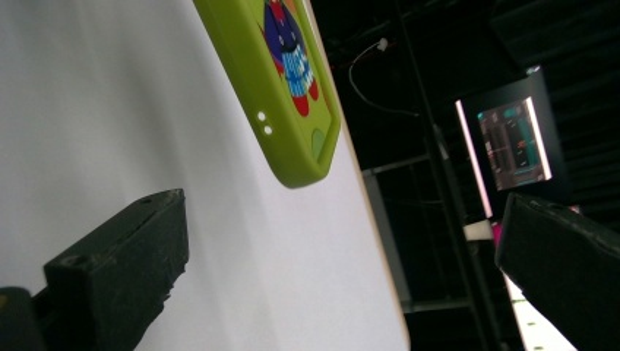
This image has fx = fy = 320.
Between pixel 603,190 and pixel 85,21, the nearer to the camera turns out to be pixel 85,21.
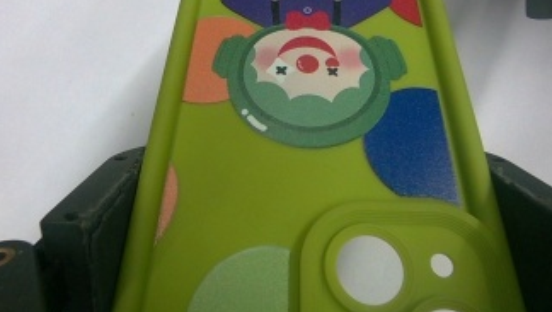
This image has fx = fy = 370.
Between pixel 222,169 and pixel 2,173, the nearer to the camera turns out to be pixel 222,169.
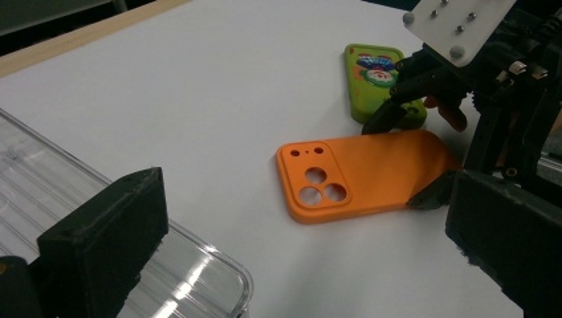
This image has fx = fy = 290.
Between pixel 187,188 and pixel 381,100, the nearer to the camera turns out to be pixel 187,188.
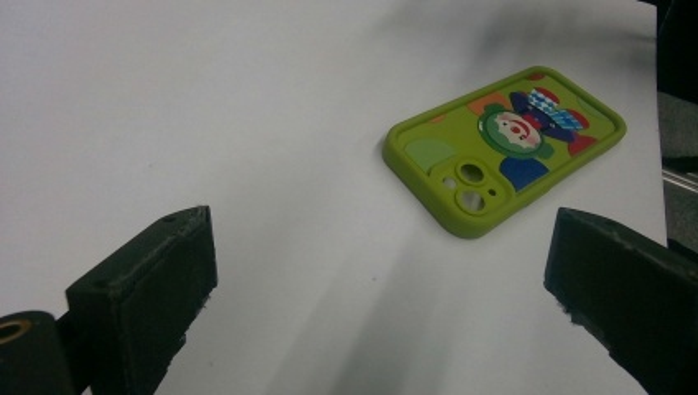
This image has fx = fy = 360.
Between pixel 50,32 and pixel 395,252, the nearer to the camera turns out to be pixel 395,252.
